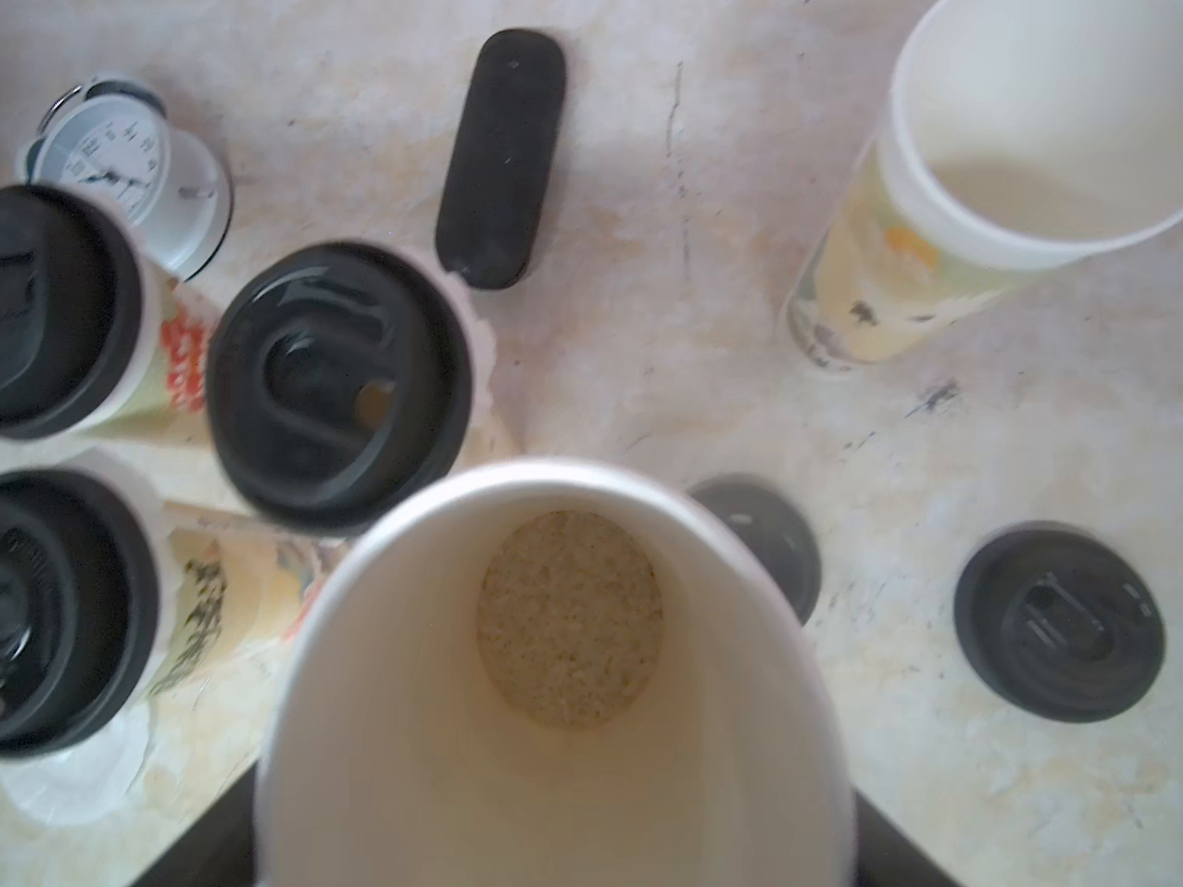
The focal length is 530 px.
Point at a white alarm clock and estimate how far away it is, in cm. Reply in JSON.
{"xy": [107, 145], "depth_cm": 37.0}
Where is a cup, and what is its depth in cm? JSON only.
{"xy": [49, 332], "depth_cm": 17.9}
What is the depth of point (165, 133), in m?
0.35
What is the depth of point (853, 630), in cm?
29.7
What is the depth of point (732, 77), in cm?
35.2
